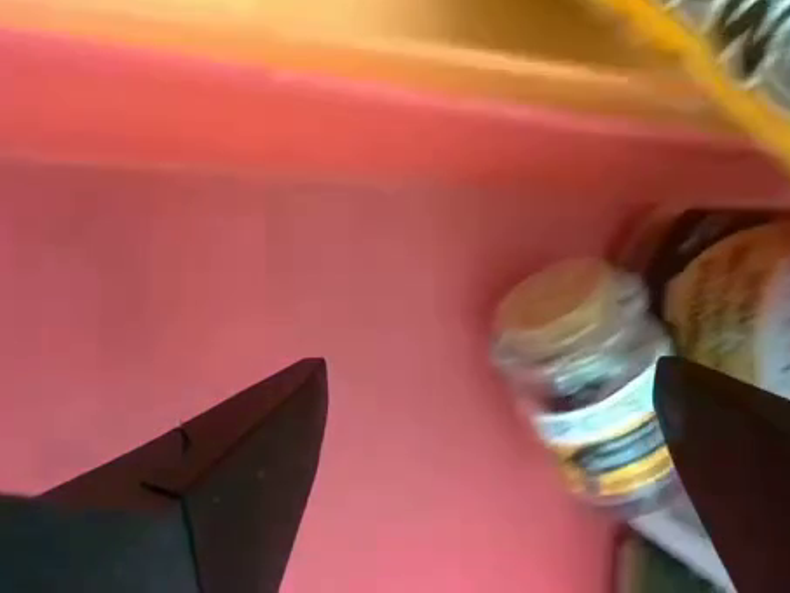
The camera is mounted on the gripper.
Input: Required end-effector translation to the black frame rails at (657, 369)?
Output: can't see any black frame rails
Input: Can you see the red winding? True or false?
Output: false
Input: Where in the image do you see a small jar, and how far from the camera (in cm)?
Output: (590, 393), 12.5 cm
